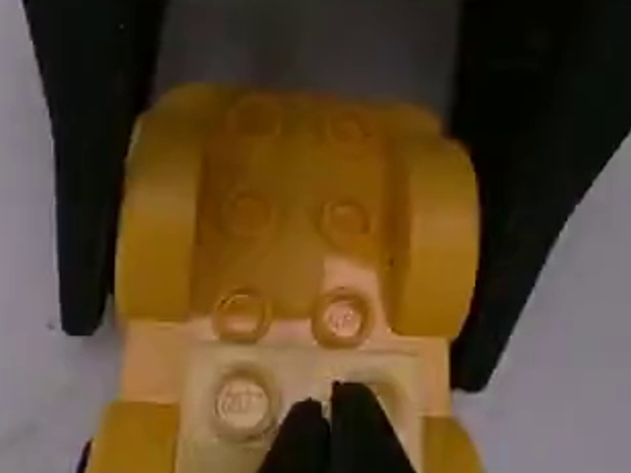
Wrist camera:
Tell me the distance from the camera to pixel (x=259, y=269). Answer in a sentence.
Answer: Relative to the camera, pixel (x=259, y=269) sits at a depth of 0.116 m.
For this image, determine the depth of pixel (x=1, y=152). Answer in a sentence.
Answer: The depth at pixel (x=1, y=152) is 0.150 m.
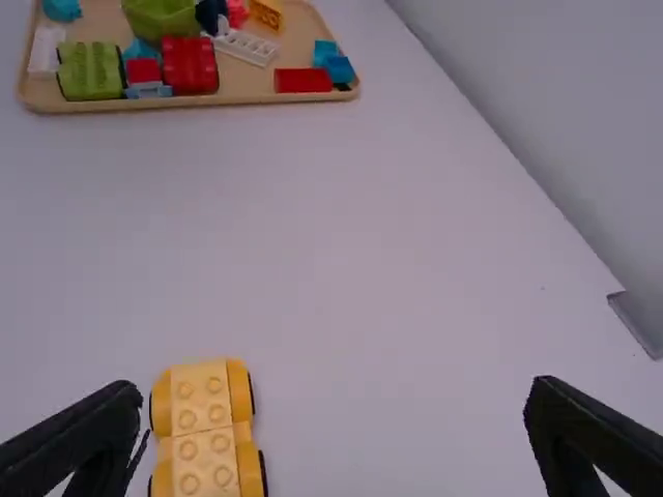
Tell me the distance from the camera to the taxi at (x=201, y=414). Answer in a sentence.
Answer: Relative to the camera, the taxi at (x=201, y=414) sits at a depth of 0.224 m.
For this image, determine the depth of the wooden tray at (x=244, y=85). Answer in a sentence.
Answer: The depth at the wooden tray at (x=244, y=85) is 0.486 m.
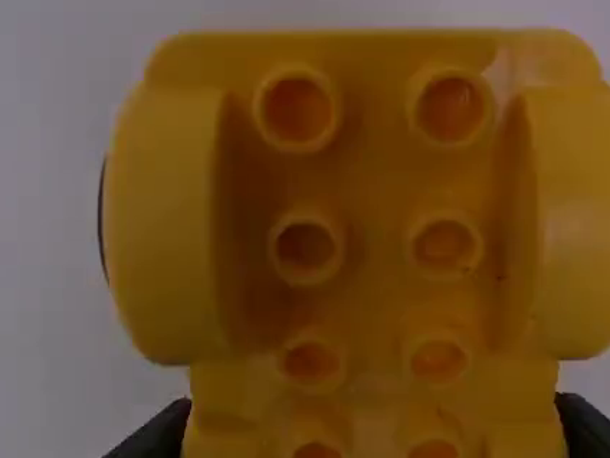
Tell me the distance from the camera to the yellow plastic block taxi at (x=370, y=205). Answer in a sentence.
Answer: Relative to the camera, the yellow plastic block taxi at (x=370, y=205) sits at a depth of 0.068 m.
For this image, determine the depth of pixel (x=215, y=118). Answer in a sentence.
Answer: The depth at pixel (x=215, y=118) is 0.065 m.
